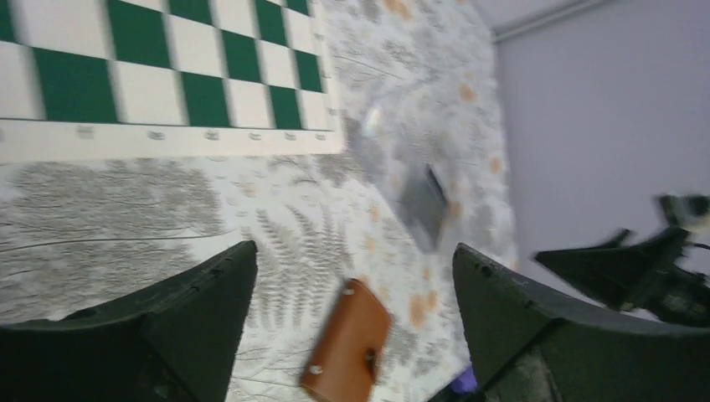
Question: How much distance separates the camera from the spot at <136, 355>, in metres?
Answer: Close to 0.070 m.

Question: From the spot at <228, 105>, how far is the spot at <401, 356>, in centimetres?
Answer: I'd say 30.8 cm.

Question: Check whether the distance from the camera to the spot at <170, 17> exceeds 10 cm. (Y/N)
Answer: Y

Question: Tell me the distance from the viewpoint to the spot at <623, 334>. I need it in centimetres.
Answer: It's roughly 5.4 cm from the lens.

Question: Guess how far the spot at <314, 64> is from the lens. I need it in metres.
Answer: The camera is 0.337 m from the spot at <314, 64>.

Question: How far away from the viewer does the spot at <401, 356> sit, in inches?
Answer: That's 15.5 in.

